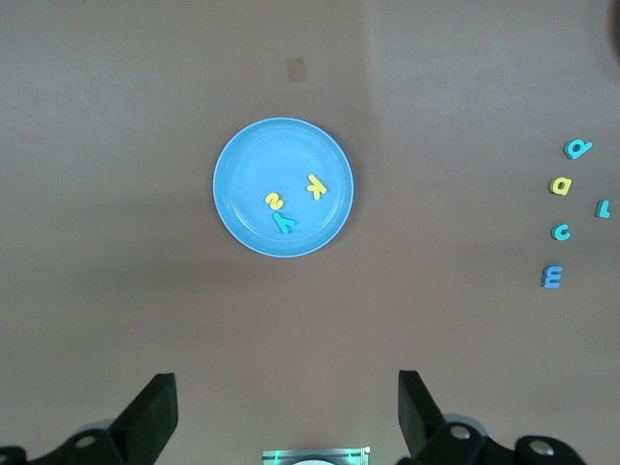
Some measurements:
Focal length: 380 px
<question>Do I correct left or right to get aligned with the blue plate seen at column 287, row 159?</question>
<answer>Left</answer>
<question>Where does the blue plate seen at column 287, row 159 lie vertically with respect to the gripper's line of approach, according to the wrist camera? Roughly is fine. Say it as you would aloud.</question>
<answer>One hundred thirty-nine millimetres up</answer>
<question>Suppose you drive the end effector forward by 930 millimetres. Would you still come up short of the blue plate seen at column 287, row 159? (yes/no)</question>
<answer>No</answer>
